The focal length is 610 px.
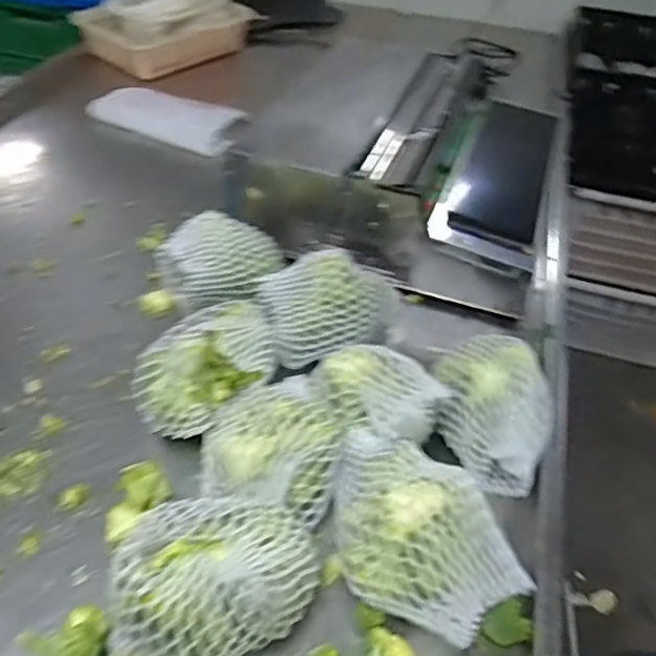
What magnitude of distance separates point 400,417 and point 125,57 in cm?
105.0

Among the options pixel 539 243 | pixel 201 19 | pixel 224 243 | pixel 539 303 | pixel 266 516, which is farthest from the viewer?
pixel 201 19

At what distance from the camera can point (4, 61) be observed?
5.496ft

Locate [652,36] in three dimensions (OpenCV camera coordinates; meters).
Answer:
(0.823, -0.741, 1.514)

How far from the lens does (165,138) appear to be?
3.591 ft

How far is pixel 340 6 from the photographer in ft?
5.215

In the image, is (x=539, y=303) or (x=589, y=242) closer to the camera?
(x=539, y=303)

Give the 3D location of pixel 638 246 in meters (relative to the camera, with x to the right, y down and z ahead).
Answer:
(0.818, -0.215, 1.591)

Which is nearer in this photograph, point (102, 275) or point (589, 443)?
point (102, 275)

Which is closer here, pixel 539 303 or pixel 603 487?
pixel 539 303

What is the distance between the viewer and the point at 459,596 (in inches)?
19.36

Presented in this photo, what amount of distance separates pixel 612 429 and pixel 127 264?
1392 mm

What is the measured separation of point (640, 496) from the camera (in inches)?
62.97

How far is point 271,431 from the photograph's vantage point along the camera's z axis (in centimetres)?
56.9

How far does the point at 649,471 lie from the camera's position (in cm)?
160.3

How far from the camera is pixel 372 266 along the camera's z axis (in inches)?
32.48

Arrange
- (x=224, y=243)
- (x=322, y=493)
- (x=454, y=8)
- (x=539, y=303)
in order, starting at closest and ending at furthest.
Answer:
(x=322, y=493)
(x=224, y=243)
(x=539, y=303)
(x=454, y=8)

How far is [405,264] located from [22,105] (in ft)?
2.820

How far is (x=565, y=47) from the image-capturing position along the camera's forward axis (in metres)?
1.404

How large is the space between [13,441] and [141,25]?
0.966m

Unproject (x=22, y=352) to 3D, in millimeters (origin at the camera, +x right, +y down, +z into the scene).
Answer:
(-377, 30, 746)

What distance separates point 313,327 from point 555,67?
1.077 m

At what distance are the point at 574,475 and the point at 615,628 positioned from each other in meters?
0.406
